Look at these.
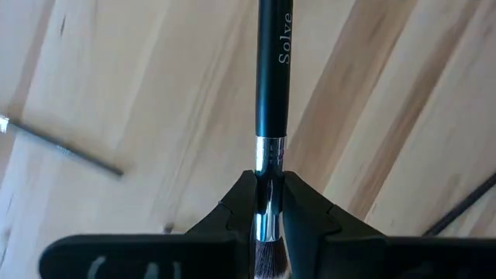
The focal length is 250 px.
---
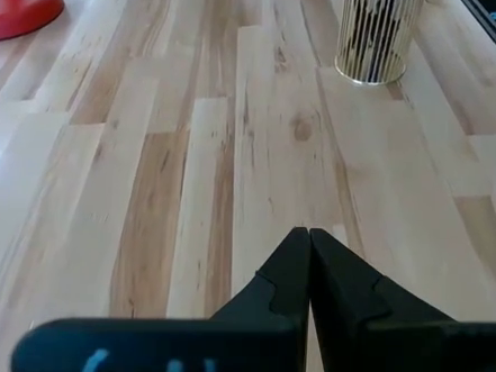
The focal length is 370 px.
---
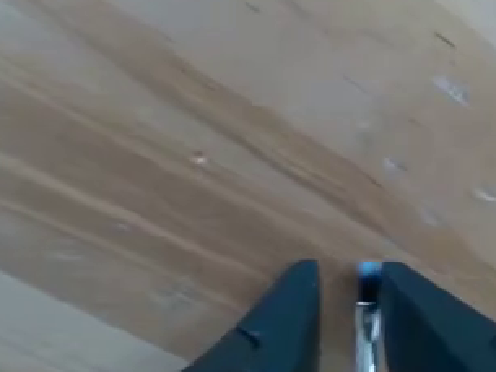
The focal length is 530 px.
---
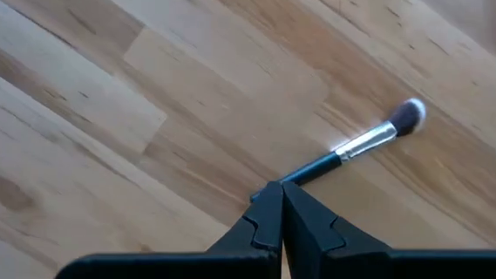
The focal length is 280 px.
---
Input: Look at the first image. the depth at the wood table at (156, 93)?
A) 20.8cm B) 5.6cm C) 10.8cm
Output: A) 20.8cm
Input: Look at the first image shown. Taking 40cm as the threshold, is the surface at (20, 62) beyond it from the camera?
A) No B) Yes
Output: A) No
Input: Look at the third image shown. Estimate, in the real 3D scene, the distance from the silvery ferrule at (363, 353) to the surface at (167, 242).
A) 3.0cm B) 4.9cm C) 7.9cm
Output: B) 4.9cm
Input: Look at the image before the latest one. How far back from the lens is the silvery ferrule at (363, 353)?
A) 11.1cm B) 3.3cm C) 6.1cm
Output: A) 11.1cm
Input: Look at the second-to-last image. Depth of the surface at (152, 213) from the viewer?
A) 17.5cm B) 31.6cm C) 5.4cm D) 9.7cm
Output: D) 9.7cm
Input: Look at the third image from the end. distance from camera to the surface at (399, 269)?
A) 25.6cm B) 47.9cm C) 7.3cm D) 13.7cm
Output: A) 25.6cm
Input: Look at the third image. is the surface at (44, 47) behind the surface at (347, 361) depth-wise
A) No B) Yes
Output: A) No
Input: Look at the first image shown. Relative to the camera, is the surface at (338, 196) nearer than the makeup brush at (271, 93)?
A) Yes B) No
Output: B) No
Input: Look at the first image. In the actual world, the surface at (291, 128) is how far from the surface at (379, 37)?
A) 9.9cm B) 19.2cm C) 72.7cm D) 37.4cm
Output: A) 9.9cm
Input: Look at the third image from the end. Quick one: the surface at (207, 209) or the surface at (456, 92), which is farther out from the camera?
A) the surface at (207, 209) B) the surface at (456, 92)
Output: B) the surface at (456, 92)
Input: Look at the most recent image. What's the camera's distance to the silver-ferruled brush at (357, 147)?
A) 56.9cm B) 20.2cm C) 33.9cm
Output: B) 20.2cm
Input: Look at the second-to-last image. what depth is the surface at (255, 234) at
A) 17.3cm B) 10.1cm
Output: B) 10.1cm
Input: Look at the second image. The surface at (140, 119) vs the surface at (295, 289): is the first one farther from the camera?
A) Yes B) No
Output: A) Yes
